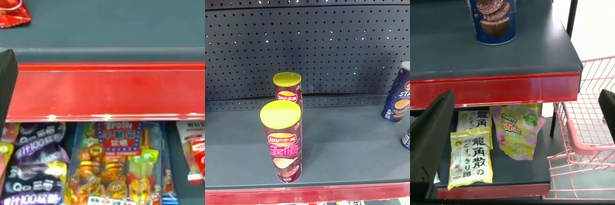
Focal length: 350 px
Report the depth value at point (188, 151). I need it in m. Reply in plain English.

The distance from the camera to point (188, 151) is 0.651m.

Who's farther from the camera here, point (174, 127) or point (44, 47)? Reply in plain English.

In this photo, of point (174, 127) and point (44, 47), the more distant one is point (174, 127).

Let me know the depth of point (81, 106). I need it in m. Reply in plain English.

Along the camera's viewing axis, point (81, 106) is 0.253m out.

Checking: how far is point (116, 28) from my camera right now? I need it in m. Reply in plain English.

The camera is separated from point (116, 28) by 0.259m.

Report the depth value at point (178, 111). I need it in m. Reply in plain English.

The camera sees point (178, 111) at a depth of 0.249m.

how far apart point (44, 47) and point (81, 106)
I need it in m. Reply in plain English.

A string stretched from point (44, 47) to point (81, 106) would measure 0.048m.

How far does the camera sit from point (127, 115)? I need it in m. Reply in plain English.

From where the picture was taken, point (127, 115) is about 0.254m away.

